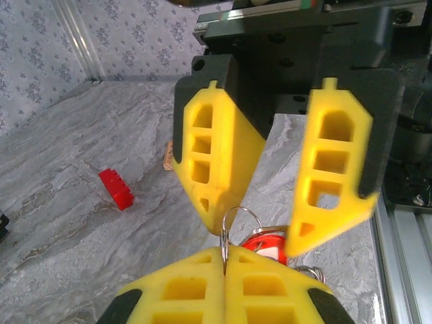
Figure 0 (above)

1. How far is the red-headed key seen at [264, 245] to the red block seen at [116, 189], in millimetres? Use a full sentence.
The direct distance between the red-headed key seen at [264, 245] and the red block seen at [116, 189] works out to 313 mm.
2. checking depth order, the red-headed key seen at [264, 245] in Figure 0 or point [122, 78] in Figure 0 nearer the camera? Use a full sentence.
In the comparison between the red-headed key seen at [264, 245] in Figure 0 and point [122, 78] in Figure 0, the closer to the camera is the red-headed key seen at [264, 245] in Figure 0.
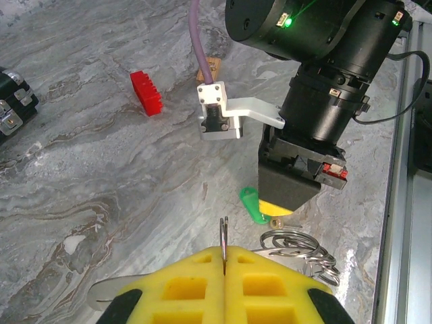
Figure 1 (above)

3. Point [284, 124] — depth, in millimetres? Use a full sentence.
From the lens, point [284, 124] is about 216 mm away.
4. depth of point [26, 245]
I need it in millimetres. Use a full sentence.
The image puts point [26, 245] at a depth of 269 mm.
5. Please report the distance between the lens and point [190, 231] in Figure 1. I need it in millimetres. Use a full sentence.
The image puts point [190, 231] in Figure 1 at a depth of 282 mm.
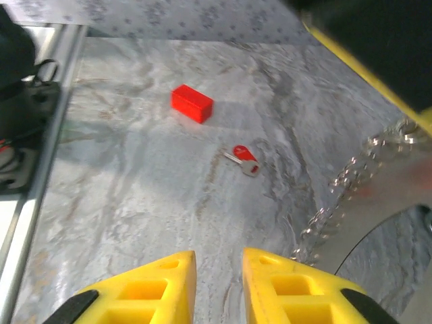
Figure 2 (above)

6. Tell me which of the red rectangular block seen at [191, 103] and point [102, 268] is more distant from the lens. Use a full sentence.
Of the pair the red rectangular block seen at [191, 103] and point [102, 268], the one farther out is the red rectangular block seen at [191, 103].
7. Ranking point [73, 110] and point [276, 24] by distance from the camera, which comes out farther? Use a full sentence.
Measured from the camera, the farther of point [73, 110] and point [276, 24] is point [276, 24].
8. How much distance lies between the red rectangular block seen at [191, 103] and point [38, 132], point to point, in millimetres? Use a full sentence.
The distance from the red rectangular block seen at [191, 103] to point [38, 132] is 202 mm.
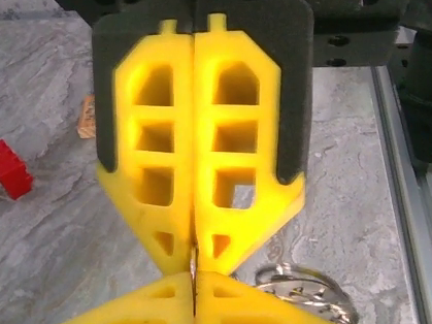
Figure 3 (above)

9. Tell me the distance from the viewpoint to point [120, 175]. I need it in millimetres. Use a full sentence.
In this image, the depth of point [120, 175] is roughly 100 mm.
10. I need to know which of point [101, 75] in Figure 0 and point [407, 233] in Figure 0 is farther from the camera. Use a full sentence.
Checking point [101, 75] in Figure 0 against point [407, 233] in Figure 0, the farther from the camera turns out to be point [101, 75] in Figure 0.
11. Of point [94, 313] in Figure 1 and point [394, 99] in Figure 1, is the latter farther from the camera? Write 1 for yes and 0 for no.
1
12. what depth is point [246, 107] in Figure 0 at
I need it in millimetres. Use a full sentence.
Point [246, 107] in Figure 0 lies at roughly 127 mm from the camera.
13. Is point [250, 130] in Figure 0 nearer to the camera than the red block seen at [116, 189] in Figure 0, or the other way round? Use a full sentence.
Between the red block seen at [116, 189] in Figure 0 and point [250, 130] in Figure 0, the one closer to the camera is point [250, 130] in Figure 0.
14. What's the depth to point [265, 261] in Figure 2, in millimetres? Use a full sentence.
The camera is separated from point [265, 261] in Figure 2 by 81 mm.
